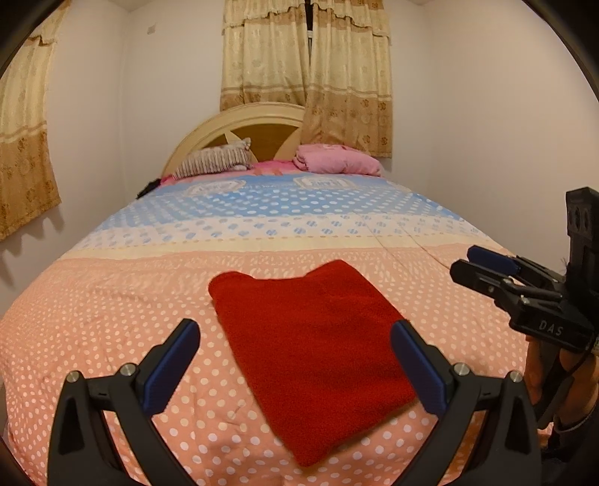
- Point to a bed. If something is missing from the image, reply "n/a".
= (112,299)
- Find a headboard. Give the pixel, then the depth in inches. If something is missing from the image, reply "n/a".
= (262,123), 65.1 inches
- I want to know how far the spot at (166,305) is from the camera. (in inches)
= 13.2
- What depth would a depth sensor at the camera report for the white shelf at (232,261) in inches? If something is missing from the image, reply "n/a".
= n/a
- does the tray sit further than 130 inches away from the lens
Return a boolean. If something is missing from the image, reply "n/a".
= n/a
